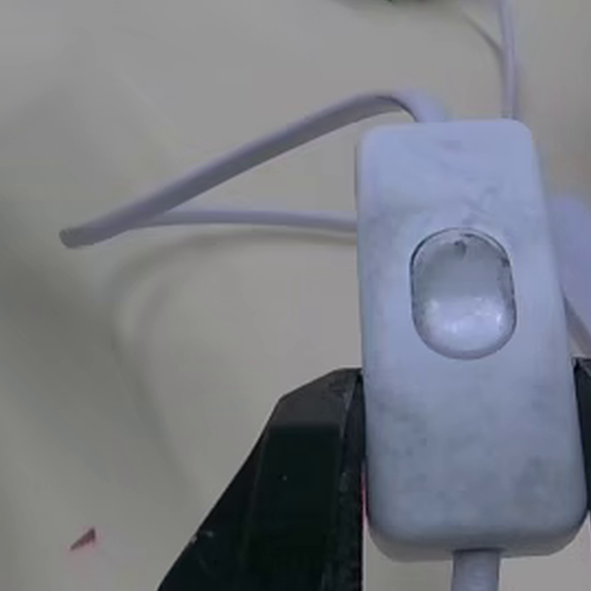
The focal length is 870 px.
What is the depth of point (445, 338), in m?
0.095
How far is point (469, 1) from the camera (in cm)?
42.0
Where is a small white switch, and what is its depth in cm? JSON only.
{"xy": [471, 335], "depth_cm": 9.5}
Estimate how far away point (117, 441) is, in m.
0.220
